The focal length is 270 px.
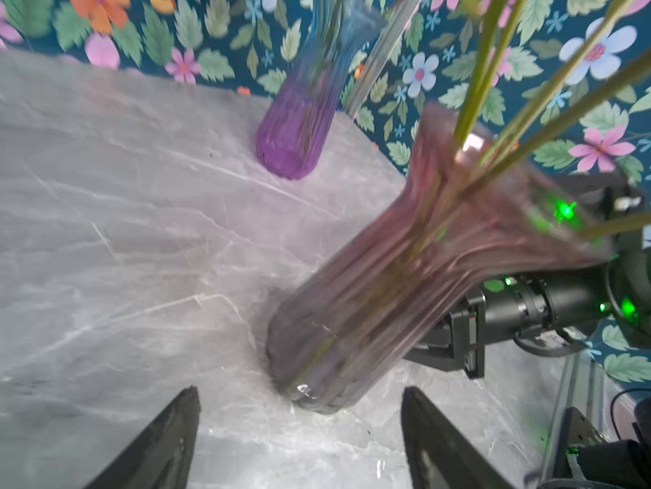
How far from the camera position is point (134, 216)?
0.257 m

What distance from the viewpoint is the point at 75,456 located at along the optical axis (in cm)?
14.7

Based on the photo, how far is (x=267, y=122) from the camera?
1.321 ft

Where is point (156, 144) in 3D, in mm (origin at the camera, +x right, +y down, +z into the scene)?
(-220, -121, 337)

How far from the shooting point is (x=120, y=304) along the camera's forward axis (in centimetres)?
20.6

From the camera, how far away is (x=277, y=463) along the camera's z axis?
0.650 feet

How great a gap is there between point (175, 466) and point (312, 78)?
380mm

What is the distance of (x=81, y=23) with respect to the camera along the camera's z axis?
0.360m

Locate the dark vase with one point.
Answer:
[372,296]

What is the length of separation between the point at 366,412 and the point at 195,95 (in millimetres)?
508

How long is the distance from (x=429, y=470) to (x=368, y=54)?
83.7 centimetres

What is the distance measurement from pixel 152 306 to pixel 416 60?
2.505ft

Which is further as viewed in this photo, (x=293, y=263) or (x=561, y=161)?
(x=561, y=161)

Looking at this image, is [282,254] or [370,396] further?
[282,254]

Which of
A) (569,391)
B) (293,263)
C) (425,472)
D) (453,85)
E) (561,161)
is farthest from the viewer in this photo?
(453,85)

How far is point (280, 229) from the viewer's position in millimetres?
353

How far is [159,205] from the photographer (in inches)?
11.09

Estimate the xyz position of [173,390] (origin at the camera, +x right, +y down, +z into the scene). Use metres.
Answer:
(-0.113, 0.100, 0.191)
